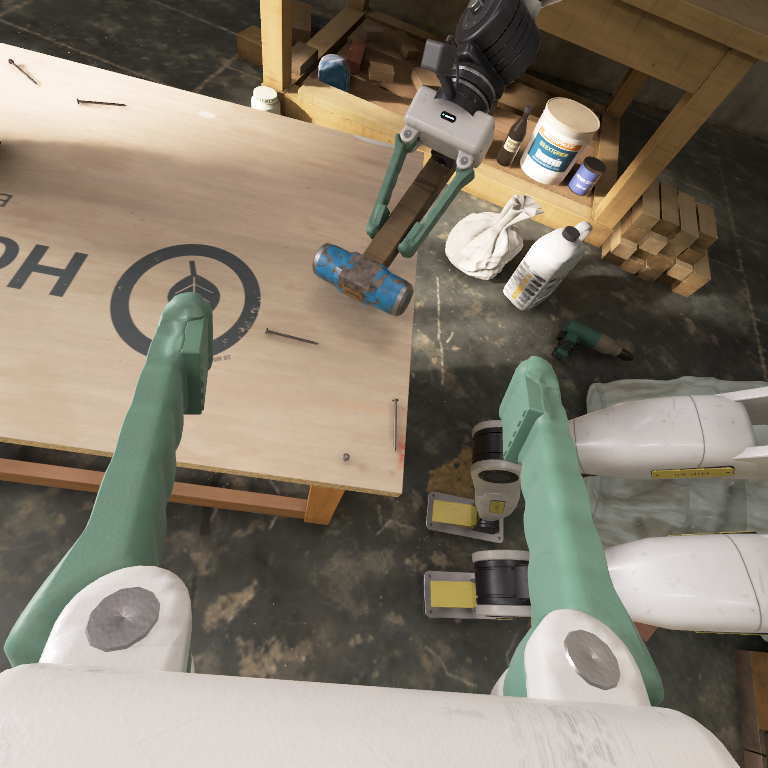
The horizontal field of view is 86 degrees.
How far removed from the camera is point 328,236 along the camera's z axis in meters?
0.590

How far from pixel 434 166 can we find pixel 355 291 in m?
0.212

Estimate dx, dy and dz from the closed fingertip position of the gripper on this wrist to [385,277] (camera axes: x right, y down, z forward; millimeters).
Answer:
(9, -110, 292)

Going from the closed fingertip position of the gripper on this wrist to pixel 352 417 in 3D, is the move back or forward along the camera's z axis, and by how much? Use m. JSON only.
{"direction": "forward", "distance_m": 0.289}

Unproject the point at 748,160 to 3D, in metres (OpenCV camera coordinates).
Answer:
(2.353, -1.442, 2.662)

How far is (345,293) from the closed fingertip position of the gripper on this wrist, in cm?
33.4

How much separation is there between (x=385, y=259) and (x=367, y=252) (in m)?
0.024

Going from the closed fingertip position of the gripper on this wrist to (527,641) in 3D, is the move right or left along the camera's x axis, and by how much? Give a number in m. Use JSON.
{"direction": "right", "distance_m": 0.035}

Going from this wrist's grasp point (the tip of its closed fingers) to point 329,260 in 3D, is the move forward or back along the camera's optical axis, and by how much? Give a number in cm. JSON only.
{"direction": "forward", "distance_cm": 30.0}

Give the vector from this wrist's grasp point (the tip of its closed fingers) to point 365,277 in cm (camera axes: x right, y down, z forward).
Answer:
(-1.4, -11.0, 29.1)

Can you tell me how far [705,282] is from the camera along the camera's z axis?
1.767 m

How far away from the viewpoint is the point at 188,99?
2.200 ft

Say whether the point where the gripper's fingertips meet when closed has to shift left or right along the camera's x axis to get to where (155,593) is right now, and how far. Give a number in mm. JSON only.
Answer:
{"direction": "left", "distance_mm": 29}

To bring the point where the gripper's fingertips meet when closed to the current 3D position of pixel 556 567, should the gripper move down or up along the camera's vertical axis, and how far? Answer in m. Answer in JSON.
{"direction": "down", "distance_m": 0.053}

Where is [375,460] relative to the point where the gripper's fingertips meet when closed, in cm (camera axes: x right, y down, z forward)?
(-0.2, 9.4, 27.1)

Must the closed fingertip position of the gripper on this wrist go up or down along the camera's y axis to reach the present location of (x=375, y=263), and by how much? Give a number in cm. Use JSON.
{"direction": "up", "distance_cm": 12.8}

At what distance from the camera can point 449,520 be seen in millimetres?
1124

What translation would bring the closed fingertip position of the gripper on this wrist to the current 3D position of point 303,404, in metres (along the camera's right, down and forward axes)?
(-0.083, 0.034, 0.285)

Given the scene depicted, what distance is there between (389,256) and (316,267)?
0.088 metres

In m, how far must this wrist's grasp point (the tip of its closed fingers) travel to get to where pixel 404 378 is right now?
0.329
